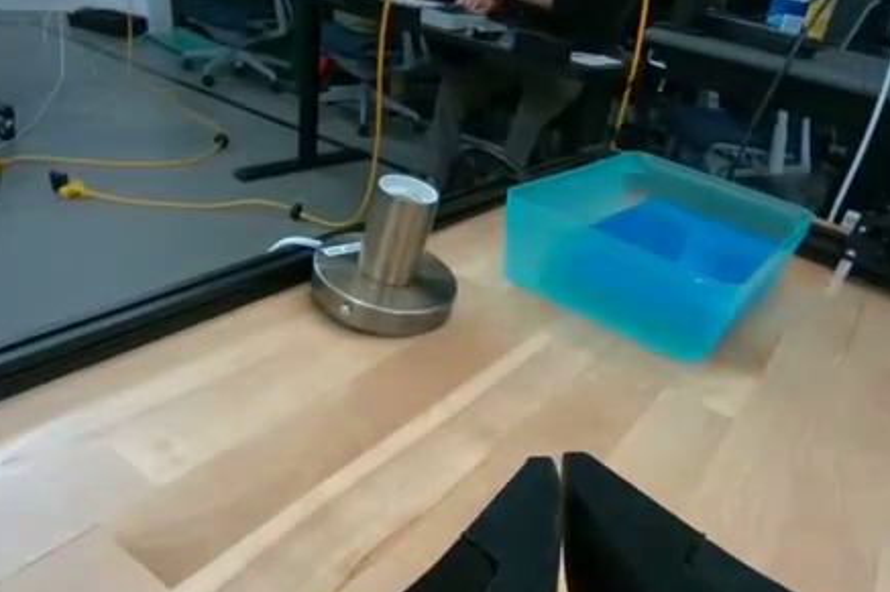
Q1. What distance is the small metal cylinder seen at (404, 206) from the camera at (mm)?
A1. It's roughly 402 mm from the lens.

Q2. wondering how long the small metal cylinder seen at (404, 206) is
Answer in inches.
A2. 2.7 in, roughly.

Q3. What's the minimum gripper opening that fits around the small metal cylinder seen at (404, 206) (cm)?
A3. The small metal cylinder seen at (404, 206): about 3.8 cm.

